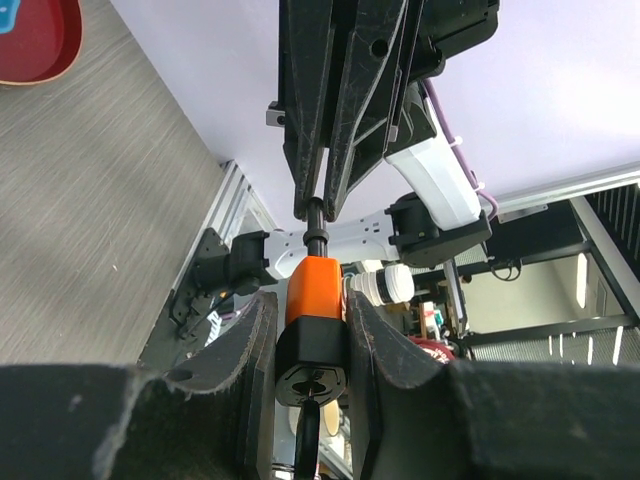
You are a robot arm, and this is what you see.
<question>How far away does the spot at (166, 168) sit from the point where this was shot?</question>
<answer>~65.4 cm.</answer>
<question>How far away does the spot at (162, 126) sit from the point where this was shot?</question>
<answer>~67.1 cm.</answer>
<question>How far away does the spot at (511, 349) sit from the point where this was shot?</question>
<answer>~401.7 cm.</answer>
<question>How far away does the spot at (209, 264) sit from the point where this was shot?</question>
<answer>~64.6 cm.</answer>
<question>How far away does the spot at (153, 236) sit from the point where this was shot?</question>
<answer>~59.1 cm.</answer>
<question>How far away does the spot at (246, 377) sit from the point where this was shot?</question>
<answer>~7.1 cm.</answer>
